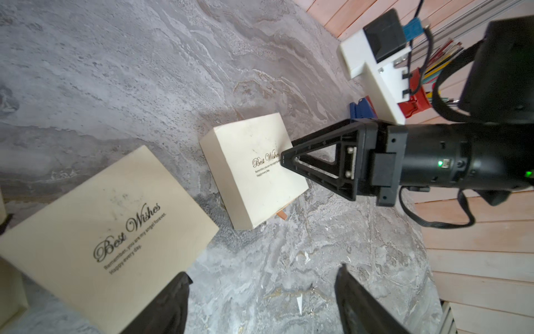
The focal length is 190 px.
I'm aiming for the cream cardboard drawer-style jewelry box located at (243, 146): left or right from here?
left
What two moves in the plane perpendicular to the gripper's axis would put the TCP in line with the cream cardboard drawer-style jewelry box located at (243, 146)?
1.7 centimetres left, 2.7 centimetres up
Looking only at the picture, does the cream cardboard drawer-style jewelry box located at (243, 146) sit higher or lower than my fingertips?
higher
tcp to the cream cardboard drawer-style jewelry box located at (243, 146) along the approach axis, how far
roughly 10.4 centimetres
